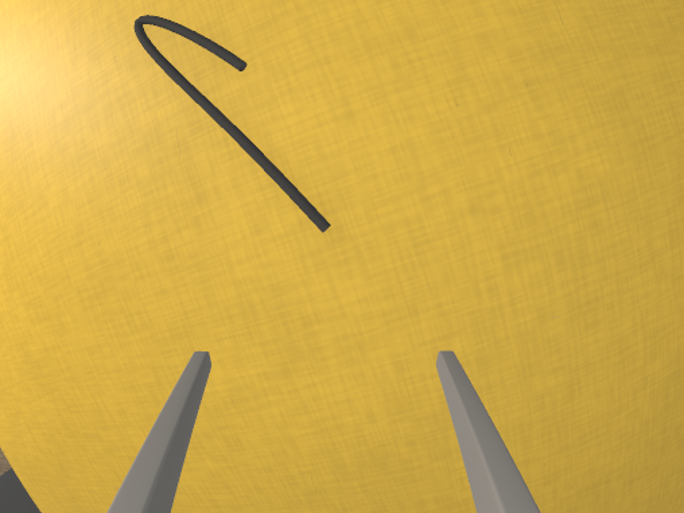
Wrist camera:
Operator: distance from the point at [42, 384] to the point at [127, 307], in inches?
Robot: Approx. 5.2 in.
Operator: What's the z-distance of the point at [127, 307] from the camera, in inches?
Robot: Approx. 8.5 in.
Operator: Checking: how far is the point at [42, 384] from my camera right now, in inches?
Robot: Approx. 9.5 in.
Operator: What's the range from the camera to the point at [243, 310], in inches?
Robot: Approx. 8.1 in.
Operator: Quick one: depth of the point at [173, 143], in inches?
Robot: Approx. 7.6 in.
